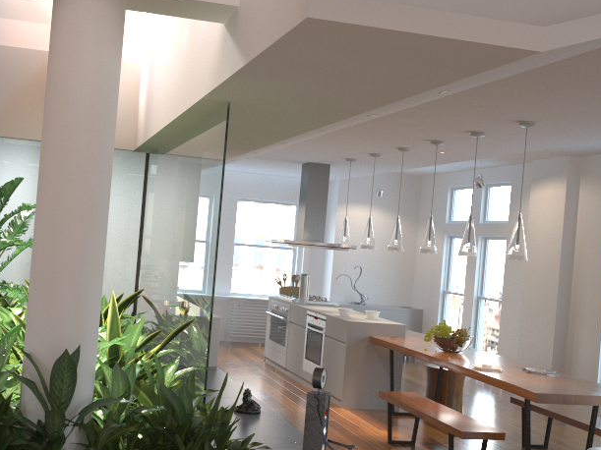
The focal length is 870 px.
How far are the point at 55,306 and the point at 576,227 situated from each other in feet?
22.9

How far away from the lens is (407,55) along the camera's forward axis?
3371mm

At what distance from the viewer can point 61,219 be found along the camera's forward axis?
3.78 m

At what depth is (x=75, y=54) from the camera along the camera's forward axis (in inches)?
150

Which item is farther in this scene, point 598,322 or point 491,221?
point 491,221

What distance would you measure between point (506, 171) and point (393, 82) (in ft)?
24.2

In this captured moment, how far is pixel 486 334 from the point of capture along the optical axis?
1122 cm

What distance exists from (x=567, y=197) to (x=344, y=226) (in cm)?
238

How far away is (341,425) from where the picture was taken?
7.48 metres

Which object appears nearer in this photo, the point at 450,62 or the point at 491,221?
the point at 450,62

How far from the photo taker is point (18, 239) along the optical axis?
7.06 m

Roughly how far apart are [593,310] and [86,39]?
6.77 meters

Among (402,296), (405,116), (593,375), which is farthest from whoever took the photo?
(402,296)

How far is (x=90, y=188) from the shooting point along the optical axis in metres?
3.82

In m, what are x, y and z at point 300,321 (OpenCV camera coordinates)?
(0.00, 1.09, 9.78)

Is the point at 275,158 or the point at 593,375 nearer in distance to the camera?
the point at 593,375

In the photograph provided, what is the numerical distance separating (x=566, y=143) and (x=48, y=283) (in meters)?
4.92

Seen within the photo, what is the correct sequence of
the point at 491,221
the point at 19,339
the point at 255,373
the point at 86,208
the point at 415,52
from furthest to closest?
the point at 491,221 > the point at 255,373 > the point at 19,339 > the point at 86,208 > the point at 415,52

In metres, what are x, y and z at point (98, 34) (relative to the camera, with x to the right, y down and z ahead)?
(-0.89, -0.84, 3.83)

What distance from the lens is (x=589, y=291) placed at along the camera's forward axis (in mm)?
9155

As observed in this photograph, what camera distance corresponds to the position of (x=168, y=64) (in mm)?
6177

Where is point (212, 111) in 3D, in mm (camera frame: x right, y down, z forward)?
(-523, -677, 5192)

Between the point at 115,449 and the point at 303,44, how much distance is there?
6.45ft
